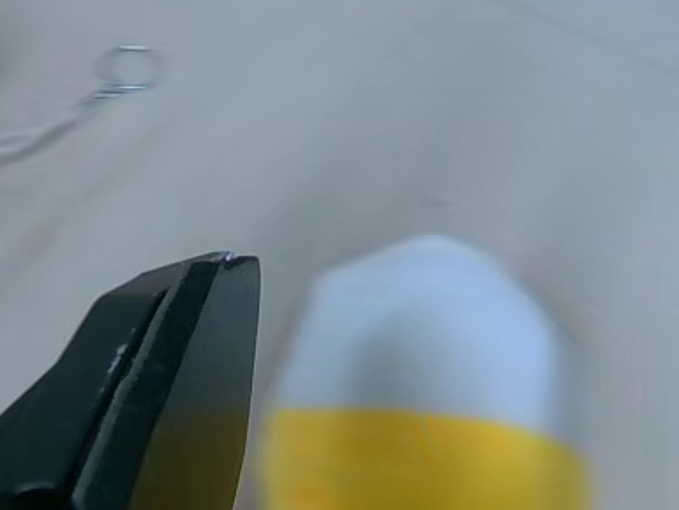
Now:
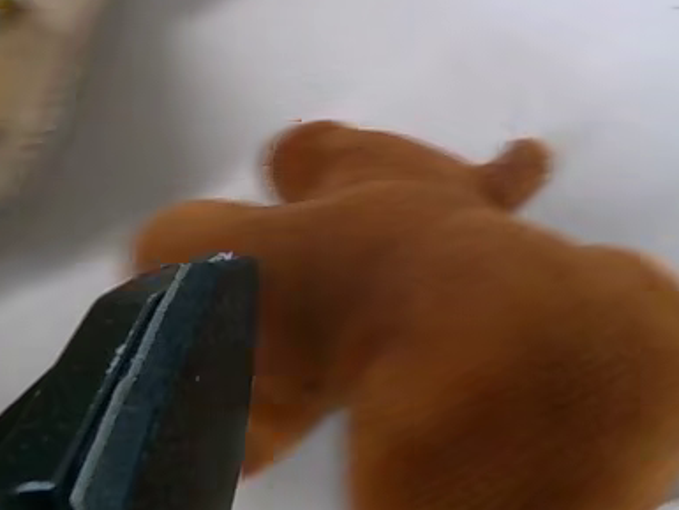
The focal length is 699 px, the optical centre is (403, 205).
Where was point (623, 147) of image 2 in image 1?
out of view
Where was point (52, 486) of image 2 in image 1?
on the gripper
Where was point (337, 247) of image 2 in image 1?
out of view
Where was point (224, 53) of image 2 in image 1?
out of view
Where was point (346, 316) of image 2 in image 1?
out of view
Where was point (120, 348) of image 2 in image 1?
on the gripper
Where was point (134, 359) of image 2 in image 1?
on the gripper
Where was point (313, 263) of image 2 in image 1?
out of view
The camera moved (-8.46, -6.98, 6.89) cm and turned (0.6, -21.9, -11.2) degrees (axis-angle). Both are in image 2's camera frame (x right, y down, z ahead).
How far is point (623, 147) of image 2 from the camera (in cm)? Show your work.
Same point in image 1: out of view, so can't triangulate
Depth ≈ 18.0 cm
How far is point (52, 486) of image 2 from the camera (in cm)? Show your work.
Same point in image 1: it moves with the camera, so can't triangulate
Depth ≈ 5.4 cm
